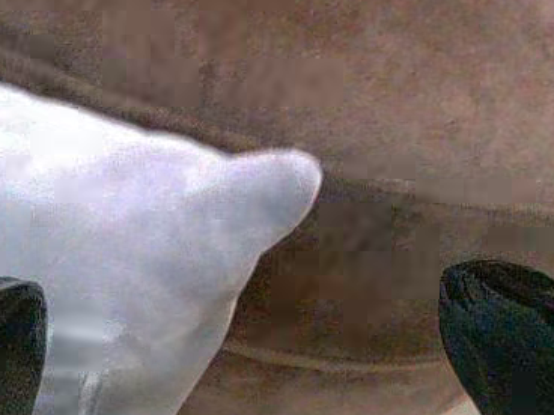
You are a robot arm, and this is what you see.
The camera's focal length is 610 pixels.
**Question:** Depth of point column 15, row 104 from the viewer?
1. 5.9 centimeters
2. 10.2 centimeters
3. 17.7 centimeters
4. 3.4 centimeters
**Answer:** 3

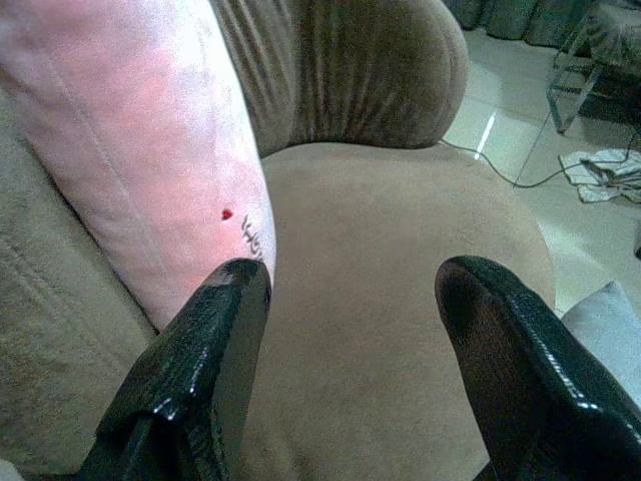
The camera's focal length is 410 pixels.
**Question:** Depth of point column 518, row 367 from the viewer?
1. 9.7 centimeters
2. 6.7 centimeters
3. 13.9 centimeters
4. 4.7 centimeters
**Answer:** 2

